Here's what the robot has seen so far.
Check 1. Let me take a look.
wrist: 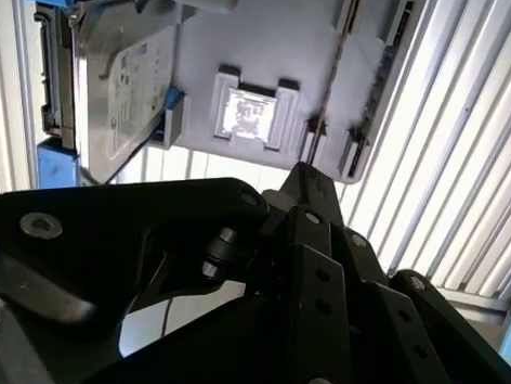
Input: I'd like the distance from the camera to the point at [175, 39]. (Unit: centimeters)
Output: About 32.3 cm.
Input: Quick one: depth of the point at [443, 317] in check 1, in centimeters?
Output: About 10.0 cm.
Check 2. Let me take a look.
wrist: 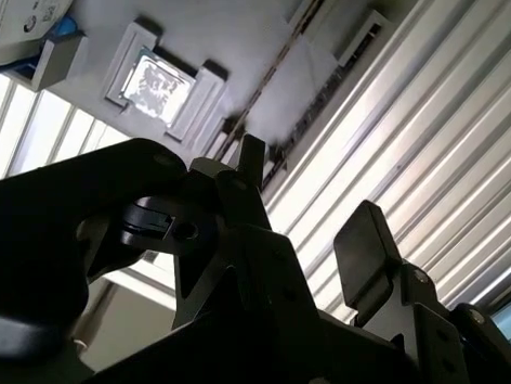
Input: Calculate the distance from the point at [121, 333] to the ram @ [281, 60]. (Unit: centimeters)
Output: About 29.3 cm.
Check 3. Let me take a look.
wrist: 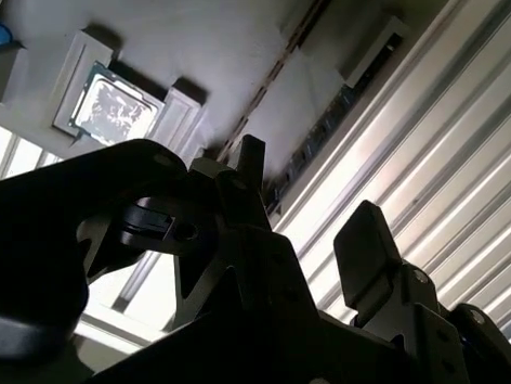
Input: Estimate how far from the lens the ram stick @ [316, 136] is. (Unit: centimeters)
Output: About 22.4 cm.
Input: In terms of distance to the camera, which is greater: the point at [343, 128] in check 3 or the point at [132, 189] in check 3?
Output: The point at [343, 128] in check 3.
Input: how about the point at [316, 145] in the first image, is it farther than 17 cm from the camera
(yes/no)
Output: Yes.
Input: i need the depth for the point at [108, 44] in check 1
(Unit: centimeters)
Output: About 21.5 cm.
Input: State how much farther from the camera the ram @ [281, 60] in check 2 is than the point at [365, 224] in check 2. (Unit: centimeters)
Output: About 12.8 cm.
